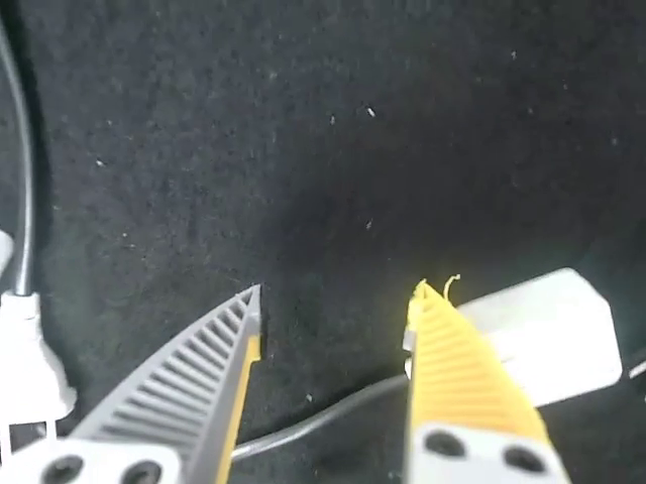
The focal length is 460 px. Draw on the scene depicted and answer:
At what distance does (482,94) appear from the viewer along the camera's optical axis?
120 millimetres

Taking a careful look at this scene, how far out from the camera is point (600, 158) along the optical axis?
0.416 ft

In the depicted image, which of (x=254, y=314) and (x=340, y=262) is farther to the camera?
(x=340, y=262)

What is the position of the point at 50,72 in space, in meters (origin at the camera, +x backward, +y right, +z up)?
(-0.113, -0.064, 0.040)

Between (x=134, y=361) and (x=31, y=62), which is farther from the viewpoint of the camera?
(x=134, y=361)

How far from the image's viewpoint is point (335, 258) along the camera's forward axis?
0.134 meters

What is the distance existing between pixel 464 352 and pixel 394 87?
0.067 metres

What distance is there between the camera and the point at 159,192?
125 millimetres

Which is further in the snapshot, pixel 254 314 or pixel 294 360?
pixel 294 360

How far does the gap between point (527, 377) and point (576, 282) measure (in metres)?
0.030

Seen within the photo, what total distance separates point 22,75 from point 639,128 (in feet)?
0.527

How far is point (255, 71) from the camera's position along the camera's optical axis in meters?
0.116

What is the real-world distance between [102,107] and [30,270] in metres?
0.051

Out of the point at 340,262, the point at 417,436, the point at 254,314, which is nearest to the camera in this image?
the point at 417,436

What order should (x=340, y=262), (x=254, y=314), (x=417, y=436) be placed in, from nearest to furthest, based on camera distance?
(x=417, y=436) → (x=254, y=314) → (x=340, y=262)

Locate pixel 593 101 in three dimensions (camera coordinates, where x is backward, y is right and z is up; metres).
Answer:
(-0.122, 0.074, 0.036)

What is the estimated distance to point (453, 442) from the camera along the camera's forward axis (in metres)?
0.075

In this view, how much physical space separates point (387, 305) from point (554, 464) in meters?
0.072

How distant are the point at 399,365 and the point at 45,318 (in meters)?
0.108

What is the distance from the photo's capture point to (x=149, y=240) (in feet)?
0.423

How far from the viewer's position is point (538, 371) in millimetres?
124

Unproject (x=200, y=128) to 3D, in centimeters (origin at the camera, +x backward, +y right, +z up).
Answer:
(-12.0, -2.9, 2.8)

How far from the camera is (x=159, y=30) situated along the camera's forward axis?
0.366 ft
